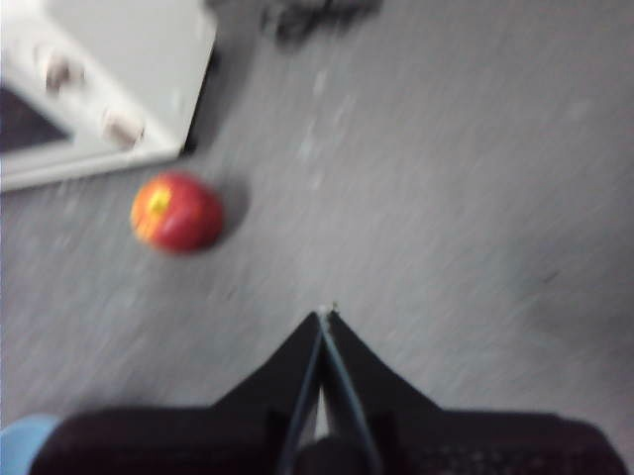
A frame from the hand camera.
Now find how far the blue bowl at x=23, y=441 is from the surface at x=390, y=423.
approximately 39 cm
How far away does the blue bowl at x=23, y=441 sit from the point where this was shot?
approximately 34 cm
Estimate the camera's range to the apple at x=176, y=213.
approximately 37 cm
